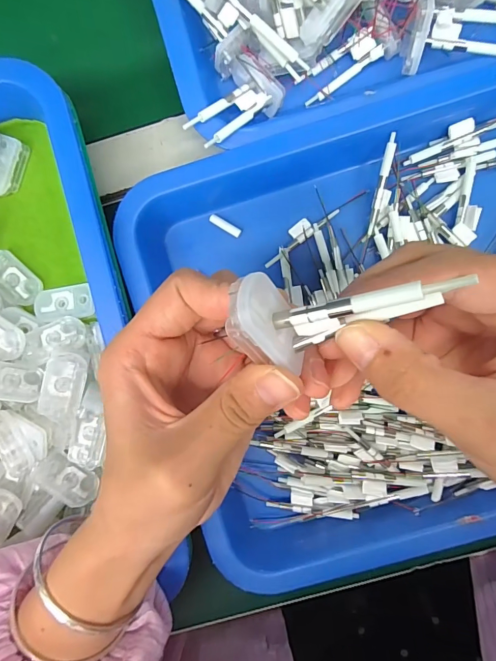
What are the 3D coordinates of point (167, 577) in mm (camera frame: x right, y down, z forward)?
(-47, 144, 235)

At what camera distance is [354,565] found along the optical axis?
242mm

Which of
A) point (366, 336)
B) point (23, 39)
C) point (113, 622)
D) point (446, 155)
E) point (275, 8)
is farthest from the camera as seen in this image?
point (23, 39)

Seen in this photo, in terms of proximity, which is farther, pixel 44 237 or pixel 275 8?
pixel 44 237

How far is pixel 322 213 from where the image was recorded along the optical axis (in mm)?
250

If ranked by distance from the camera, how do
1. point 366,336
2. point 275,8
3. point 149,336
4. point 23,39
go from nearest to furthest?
1. point 366,336
2. point 149,336
3. point 275,8
4. point 23,39

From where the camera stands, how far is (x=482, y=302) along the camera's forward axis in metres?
0.114

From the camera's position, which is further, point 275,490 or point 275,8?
point 275,490

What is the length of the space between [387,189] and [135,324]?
0.180 meters

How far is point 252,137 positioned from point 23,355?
7.35 inches

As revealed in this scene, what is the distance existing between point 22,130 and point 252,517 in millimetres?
290

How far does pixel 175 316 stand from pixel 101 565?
0.345 feet

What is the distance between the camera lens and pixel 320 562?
0.244 meters

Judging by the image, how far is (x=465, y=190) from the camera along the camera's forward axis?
23.6 centimetres

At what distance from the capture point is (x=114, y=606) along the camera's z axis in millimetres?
176

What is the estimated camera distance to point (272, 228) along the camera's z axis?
25.3cm

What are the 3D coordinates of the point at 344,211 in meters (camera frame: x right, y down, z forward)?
(0.063, -0.079, 0.250)

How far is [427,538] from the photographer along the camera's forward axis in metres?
0.237

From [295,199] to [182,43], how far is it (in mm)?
109

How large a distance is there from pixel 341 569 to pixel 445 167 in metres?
0.260

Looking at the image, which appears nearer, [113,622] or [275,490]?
[113,622]

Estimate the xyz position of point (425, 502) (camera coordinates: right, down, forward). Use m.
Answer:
(0.112, 0.108, 0.247)

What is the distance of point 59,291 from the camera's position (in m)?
0.246
